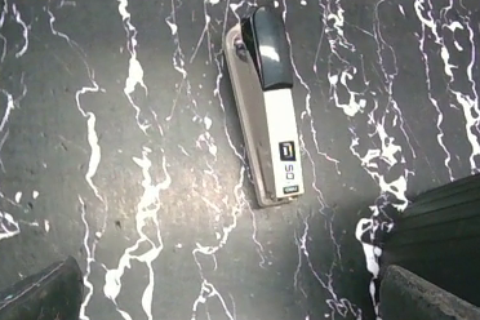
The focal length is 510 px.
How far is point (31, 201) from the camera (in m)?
0.364
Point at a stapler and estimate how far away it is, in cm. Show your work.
Location: (257, 52)
Edges: (249, 16), (286, 202)
Apparent span = √((286 − 249)² + (202 − 16)²) = 190 px
True span ≈ 14.1 cm
Depth = focal length × true span ÷ apparent span = 510 × 14.1 ÷ 190 = 37.8 cm
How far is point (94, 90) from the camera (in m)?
0.386
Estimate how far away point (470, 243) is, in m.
0.343
